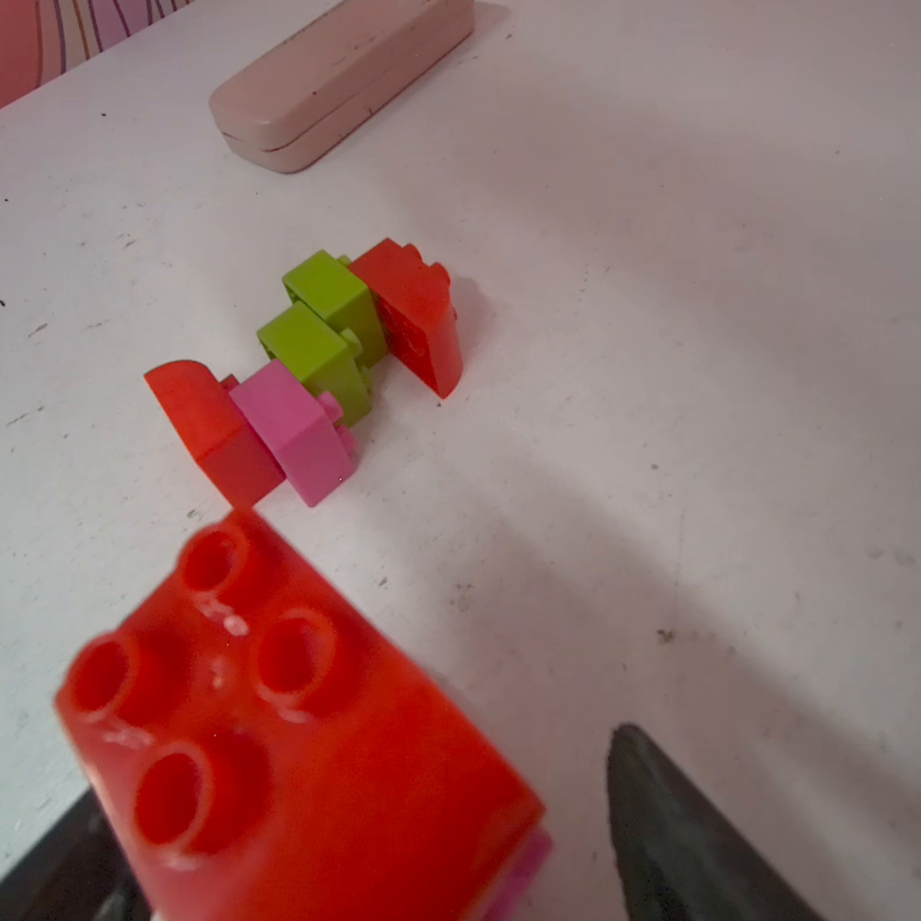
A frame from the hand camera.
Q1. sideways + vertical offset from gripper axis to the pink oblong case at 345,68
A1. Left: 0.030 meters and up: 0.108 meters

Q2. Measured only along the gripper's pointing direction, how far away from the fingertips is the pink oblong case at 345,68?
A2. 0.298 meters

